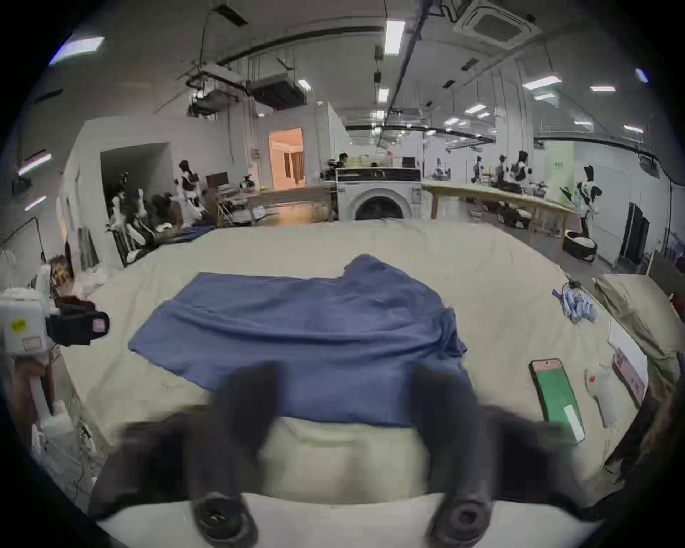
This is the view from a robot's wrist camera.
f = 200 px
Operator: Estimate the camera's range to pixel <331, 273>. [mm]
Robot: 515 millimetres
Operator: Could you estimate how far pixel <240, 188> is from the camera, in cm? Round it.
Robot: 335 centimetres
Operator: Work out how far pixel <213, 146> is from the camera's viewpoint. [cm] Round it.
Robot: 430 centimetres
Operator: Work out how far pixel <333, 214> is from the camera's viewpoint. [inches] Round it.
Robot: 68 inches
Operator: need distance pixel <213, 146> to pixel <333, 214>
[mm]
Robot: 5450 millimetres
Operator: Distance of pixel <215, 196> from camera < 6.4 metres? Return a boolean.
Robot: true
